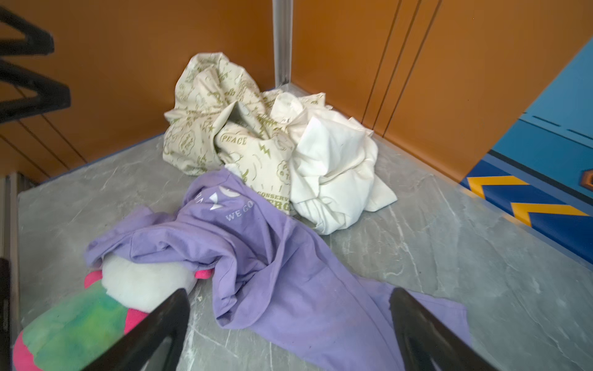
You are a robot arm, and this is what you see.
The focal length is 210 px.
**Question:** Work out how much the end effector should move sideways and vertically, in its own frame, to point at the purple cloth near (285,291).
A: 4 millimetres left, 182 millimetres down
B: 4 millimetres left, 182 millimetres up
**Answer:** A

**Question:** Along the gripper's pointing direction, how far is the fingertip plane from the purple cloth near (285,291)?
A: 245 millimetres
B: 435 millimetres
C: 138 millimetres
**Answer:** C

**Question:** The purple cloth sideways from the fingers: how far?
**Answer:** 4 millimetres left

